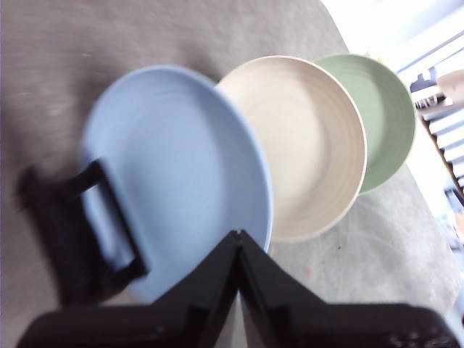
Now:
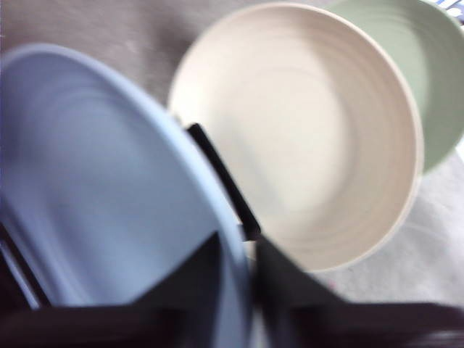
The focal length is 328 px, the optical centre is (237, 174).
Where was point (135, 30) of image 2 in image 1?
[174, 63]
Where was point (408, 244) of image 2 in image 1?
[371, 252]
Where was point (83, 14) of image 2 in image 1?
[138, 47]
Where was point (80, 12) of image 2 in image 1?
[136, 46]
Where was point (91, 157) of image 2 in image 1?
[168, 133]
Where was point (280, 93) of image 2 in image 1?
[279, 113]
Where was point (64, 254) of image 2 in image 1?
[132, 200]
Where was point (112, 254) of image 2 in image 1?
[169, 197]
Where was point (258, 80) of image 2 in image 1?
[265, 104]
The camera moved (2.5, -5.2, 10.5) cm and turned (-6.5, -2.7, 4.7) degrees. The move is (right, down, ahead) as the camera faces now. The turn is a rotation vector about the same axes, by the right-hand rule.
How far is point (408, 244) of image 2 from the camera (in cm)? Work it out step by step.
In image 1: (371, 252)
Lens distortion: small
With the camera's turn undone = (371, 252) rotated by (6.5, 2.7, -4.7) degrees = (391, 203)
Parallax in y = 203 - 244 = -41 px
Pixels from centre = 203 - 174 = 29 px
Depth = (focal length * move down - pixels from centre * move ahead) / parallax = (328 * (-5.2) - 29 * 10.5) / (-41) = (-1705.6 - 304.5) / (-41) = -2010.1 / (-41) = 49.0 cm
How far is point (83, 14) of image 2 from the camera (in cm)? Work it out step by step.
In image 1: (138, 47)
Lens distortion: small
With the camera's turn undone = (138, 47) rotated by (6.5, 2.7, -4.7) degrees = (138, 13)
Parallax in x = 138 - 83 = 55 px
Pixels from centre = 138 - 237 = -99 px
Depth = (focal length * move right - pixels from centre * move ahead) / parallax = (328 * 2.5 - (-99) * 10.5) / 55 = (820 - (-1039.5)) / 55 = 1859.5 / 55 = 33.8 cm
